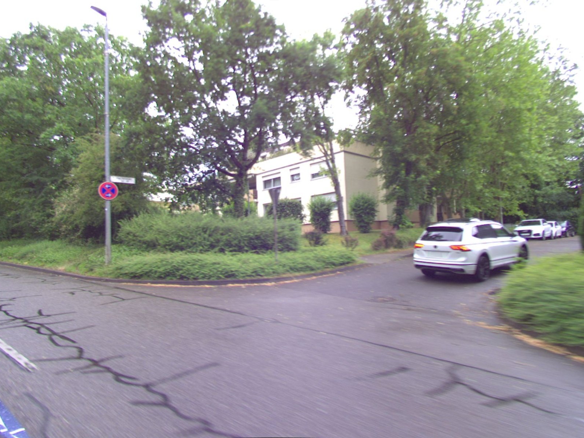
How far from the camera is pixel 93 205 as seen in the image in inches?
619

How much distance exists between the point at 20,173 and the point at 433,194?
27701 millimetres

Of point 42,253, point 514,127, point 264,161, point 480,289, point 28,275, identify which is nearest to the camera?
point 480,289

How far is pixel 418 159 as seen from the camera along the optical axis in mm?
21348

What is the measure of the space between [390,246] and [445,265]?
8.98 metres

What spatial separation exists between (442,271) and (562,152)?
33660 mm

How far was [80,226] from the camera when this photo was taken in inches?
712

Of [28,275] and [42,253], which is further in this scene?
[42,253]

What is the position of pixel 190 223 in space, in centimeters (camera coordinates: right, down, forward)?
(-365, 17, 1297)

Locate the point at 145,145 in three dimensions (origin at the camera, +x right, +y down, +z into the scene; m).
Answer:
(-7.42, -3.61, 18.18)

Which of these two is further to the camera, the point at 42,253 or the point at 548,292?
the point at 42,253

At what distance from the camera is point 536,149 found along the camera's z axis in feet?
85.7

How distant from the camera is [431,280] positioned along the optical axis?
35.0 feet

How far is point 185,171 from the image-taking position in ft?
59.7

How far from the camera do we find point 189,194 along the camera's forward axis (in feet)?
67.7

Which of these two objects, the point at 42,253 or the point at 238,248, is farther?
the point at 42,253

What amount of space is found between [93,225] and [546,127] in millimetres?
32509

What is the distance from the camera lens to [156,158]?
1744cm

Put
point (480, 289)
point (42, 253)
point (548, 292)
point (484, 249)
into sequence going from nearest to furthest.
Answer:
point (548, 292) → point (480, 289) → point (484, 249) → point (42, 253)

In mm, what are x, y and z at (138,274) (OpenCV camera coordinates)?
(-4575, 1601, 10637)

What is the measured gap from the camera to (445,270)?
32.4 ft

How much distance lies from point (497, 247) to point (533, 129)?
24632mm

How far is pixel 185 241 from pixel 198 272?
2.44m
